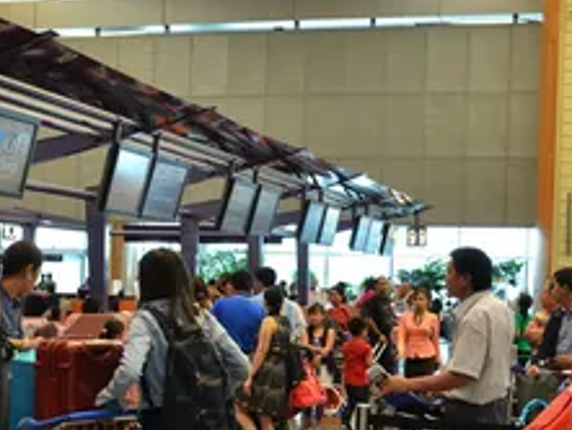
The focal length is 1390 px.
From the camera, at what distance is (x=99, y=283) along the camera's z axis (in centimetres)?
1594

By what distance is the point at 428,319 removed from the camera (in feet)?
43.1

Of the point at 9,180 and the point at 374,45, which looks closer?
the point at 9,180

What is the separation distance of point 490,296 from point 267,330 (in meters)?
4.08

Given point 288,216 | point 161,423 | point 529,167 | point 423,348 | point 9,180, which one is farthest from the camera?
point 529,167

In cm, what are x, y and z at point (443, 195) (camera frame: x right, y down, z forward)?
(354, -41, 3218)

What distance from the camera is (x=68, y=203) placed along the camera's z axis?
110 feet

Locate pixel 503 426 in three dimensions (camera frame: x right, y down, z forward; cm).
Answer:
(91, 89, 590)

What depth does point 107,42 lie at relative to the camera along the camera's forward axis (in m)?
34.0

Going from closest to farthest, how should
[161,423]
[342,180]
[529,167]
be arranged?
[161,423] → [342,180] → [529,167]

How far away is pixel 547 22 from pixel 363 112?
696 centimetres

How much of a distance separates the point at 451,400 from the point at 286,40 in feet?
88.9

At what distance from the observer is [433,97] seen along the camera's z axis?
3233cm

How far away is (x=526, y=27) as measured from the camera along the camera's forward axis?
3204cm

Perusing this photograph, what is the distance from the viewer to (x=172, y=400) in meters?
5.09

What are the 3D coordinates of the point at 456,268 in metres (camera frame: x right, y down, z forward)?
(0.78, 0.25, 6.49)

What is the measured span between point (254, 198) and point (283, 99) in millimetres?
15350

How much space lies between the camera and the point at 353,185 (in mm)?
23198

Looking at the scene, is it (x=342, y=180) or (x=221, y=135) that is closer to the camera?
(x=221, y=135)

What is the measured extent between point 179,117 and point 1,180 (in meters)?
3.25

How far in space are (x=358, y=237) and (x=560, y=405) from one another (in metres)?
22.2

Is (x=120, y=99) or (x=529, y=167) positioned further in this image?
(x=529, y=167)

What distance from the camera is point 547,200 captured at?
2608 centimetres
